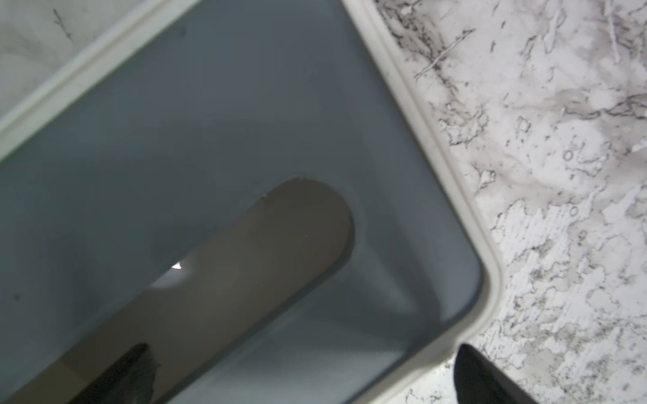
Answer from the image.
Question: For point (x=27, y=51) and point (x=554, y=323), whose distance to the camera is larger?
Answer: Point (x=554, y=323).

Question: For point (x=620, y=238) and point (x=164, y=379), whose distance to the camera is larger?
Answer: Point (x=620, y=238).

Question: For point (x=560, y=162) and point (x=598, y=293), whose distance to the camera is larger?
Answer: Point (x=598, y=293).

